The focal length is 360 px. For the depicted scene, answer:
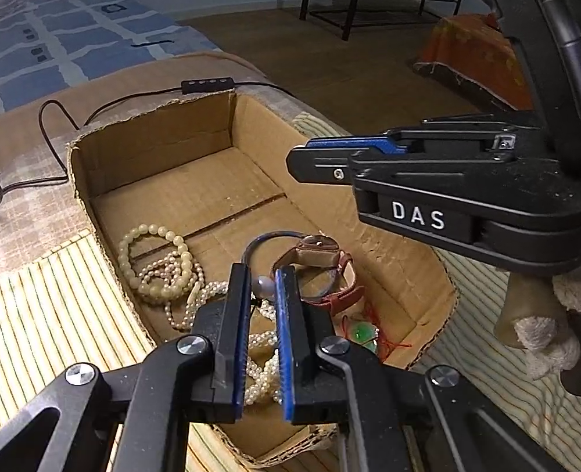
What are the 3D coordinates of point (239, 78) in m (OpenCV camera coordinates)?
(-0.070, -0.220, 0.465)

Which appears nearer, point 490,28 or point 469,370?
point 469,370

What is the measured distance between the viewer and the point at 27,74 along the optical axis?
0.427 metres

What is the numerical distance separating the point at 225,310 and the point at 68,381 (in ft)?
0.155

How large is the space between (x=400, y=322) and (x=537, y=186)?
18.7 centimetres

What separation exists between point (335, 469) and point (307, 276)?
0.141 meters

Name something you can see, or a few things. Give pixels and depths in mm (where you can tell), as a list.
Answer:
- watch (319,253): 255 mm
- cardboard box (153,150): 290 mm
- small pearl (263,285)

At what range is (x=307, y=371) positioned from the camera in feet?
0.266

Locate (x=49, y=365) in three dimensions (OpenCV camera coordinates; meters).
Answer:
(-0.153, 0.092, 0.185)

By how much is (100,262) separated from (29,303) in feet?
0.215

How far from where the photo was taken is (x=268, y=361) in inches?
8.04

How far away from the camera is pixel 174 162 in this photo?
0.310 meters

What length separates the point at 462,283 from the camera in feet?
0.960

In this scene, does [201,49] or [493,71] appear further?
[493,71]

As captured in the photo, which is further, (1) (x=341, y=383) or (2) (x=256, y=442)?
(2) (x=256, y=442)

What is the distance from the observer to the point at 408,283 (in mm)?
250

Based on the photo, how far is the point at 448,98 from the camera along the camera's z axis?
1.335 m

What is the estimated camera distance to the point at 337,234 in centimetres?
28.8
